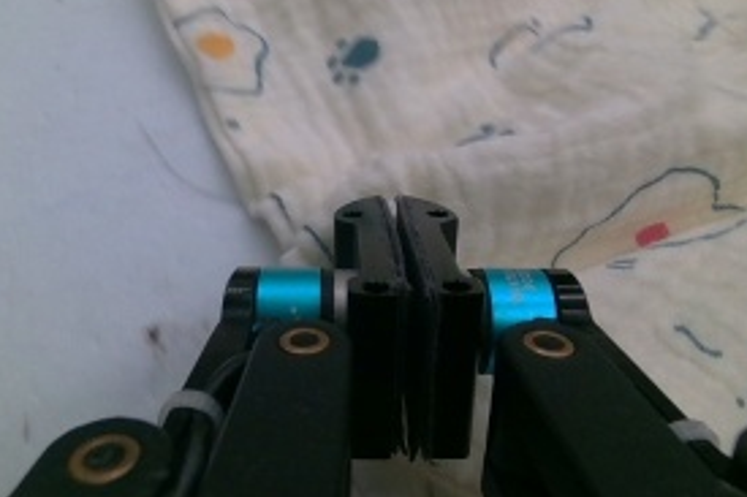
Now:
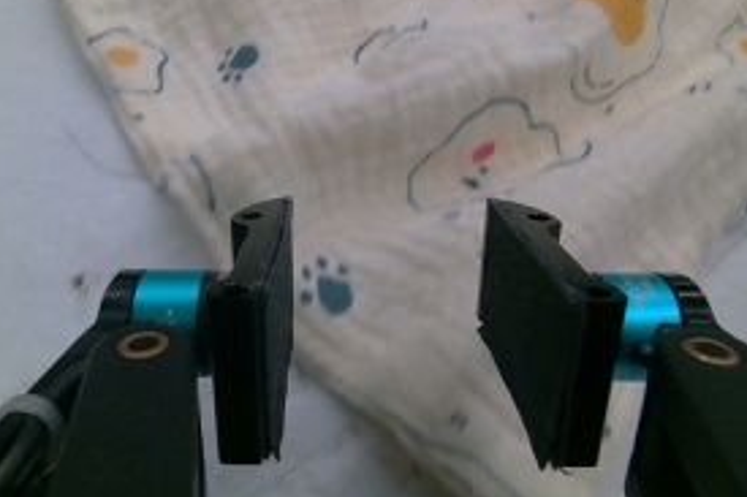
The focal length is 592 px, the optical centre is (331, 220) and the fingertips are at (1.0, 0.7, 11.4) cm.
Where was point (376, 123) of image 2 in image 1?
[529, 177]
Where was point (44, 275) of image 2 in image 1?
[113, 323]
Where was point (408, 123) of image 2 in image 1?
[571, 183]
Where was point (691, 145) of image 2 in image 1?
out of view
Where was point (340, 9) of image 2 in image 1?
out of view
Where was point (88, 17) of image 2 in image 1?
out of view
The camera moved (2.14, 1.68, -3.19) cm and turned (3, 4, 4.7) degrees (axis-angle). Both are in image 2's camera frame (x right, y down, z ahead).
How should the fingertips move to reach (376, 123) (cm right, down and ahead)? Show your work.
Match in image 1: (529, 177)
Lens distortion: small
Without the rotation = (529, 177) rotated by (-3, -4, -4.7) degrees = (481, 195)
Shift in x = 481 − 376 = 105 px
Pixels from centre = 481 − 331 = 150 px
Depth = (focal length × move right − pixels from centre × move ahead) ÷ shift = (592 × 2.14 − 150 × (-3.19)) ÷ 105 = (1266.88 − (-478.5)) ÷ 105 = 1745.38 ÷ 105 = 16.6 cm
Right of the camera = (x − centre x) × depth ÷ focal length = (376 − 331) × 16.6 ÷ 592 = 1.3 cm
Down from the camera = (y − centre y) × depth ÷ focal length = (123 − 220) × 16.6 ÷ 592 = -2.7 cm
From the fingertips = (right, down, depth) − fingertips = (1.3, -2.7, 16.6) − (1.0, 0.7, 11.4) = (0.3, -3.4, 5.2) cm
Would the fingertips close on that exact spot? no
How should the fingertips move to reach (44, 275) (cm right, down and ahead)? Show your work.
Match in image 1: (113, 323)
Lens distortion: small
Without the rotation = (113, 323) rotated by (-3, -4, -4.7) degrees = (73, 379)
Shift in y = 379 − 275 = 104 px
Pixels from centre = 379 − 220 = 159 px
Depth = (focal length × move down − pixels from centre × move ahead) ÷ shift = (592 × 1.68 − 159 × (-3.19)) ÷ 104 = (994.56 − (-507.21)) ÷ 104 = 1501.77 ÷ 104 = 14.4 cm
Right of the camera = (x − centre x) × depth ÷ focal length = (44 − 331) × 14.4 ÷ 592 = -7.0 cm
Down from the camera = (y − centre y) × depth ÷ focal length = (275 − 220) × 14.4 ÷ 592 = 1.3 cm
From the fingertips = (right, down, depth) − fingertips = (-7.0, 1.3, 14.4) − (1.0, 0.7, 11.4) = (-8.0, 0.6, 3.0) cm
Would the fingertips close on that exact spot? no
